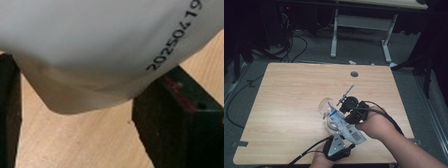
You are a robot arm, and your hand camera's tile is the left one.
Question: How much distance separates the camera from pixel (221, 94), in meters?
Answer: Roughly 0.234 meters from the viewpoint.

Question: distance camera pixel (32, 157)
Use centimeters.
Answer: I'd say 17.5 centimeters.

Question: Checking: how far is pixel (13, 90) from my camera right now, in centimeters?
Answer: It's 8.2 centimeters away.

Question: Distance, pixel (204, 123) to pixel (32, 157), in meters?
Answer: About 0.121 meters, straight-line.

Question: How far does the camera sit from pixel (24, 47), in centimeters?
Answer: Estimated at 6.4 centimeters.

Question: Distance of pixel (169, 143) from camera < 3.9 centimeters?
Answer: No.

